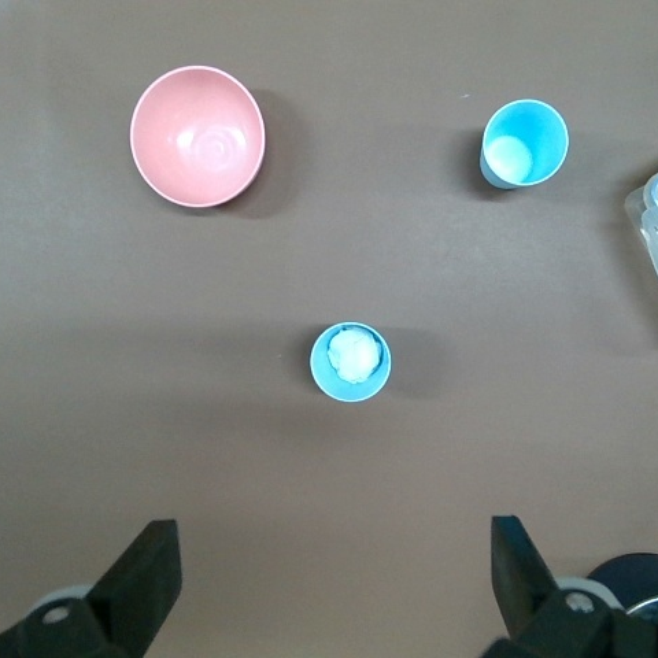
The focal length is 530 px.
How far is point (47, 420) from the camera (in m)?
0.60
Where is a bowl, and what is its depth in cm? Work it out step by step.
Position in the image: (196, 122)
Endpoints: (198, 66), (198, 206)
Apparent size = 206 - 66 = 140 px
Real size ≈ 13.5 cm
Distance = focal length * real size / apparent size = 530 * 13.5 / 140 = 51.1 cm
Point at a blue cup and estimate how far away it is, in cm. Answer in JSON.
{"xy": [525, 143], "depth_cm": 54.6}
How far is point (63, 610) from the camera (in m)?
0.10
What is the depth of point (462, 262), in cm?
56.9
